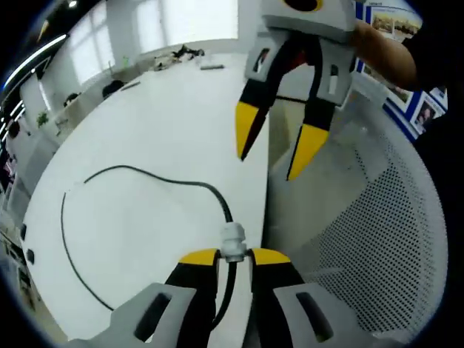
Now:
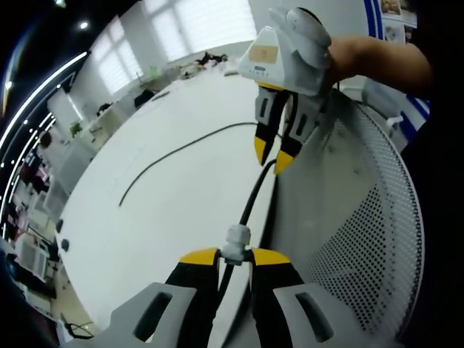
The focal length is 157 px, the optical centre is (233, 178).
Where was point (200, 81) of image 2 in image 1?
[174, 73]
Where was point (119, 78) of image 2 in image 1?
[91, 66]
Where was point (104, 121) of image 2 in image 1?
[70, 113]
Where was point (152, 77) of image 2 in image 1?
[123, 68]
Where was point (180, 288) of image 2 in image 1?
on the gripper
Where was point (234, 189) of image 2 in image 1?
[219, 191]
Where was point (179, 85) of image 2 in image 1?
[151, 76]
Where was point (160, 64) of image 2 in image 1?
[134, 54]
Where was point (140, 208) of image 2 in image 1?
[106, 213]
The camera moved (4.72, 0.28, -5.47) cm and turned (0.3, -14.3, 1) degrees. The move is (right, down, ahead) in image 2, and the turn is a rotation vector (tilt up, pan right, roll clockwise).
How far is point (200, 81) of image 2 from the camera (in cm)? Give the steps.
Match in image 1: (174, 73)
Lens distortion: too large to triangulate
Estimated depth ≈ 107.0 cm
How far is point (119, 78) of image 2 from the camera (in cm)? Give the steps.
Match in image 1: (91, 66)
Lens distortion: too large to triangulate
Estimated depth ≈ 228.5 cm
